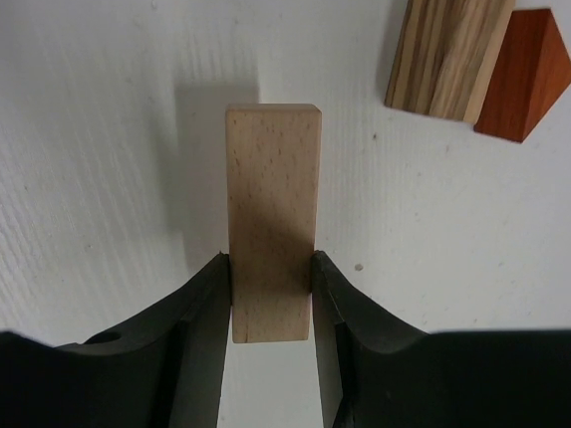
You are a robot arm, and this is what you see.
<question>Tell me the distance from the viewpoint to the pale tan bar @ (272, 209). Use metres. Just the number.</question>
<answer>0.129</answer>
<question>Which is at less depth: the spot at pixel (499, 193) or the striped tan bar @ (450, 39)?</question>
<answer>striped tan bar @ (450, 39)</answer>
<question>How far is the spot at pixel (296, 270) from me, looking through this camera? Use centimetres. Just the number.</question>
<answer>13.9</answer>
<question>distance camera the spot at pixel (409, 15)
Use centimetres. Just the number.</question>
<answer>16.4</answer>
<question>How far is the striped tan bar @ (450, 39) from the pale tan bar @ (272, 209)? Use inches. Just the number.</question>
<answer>3.7</answer>
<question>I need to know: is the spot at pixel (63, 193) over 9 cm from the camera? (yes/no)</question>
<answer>yes</answer>
